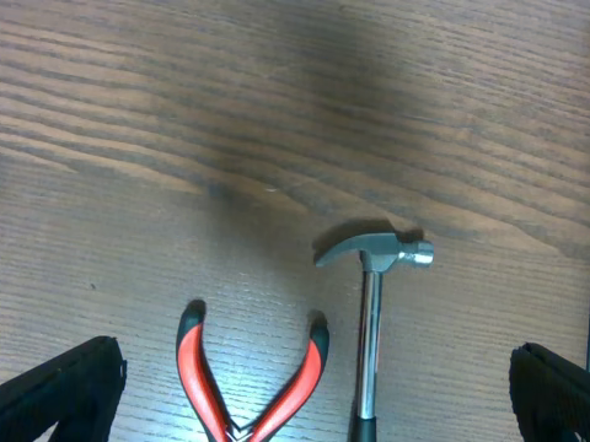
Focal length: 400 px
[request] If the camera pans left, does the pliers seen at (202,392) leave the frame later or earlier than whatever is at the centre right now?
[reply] later
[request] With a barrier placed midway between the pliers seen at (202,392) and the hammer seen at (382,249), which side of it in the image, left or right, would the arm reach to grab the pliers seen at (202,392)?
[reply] left
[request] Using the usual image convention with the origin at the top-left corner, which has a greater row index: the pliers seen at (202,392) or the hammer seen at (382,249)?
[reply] the pliers
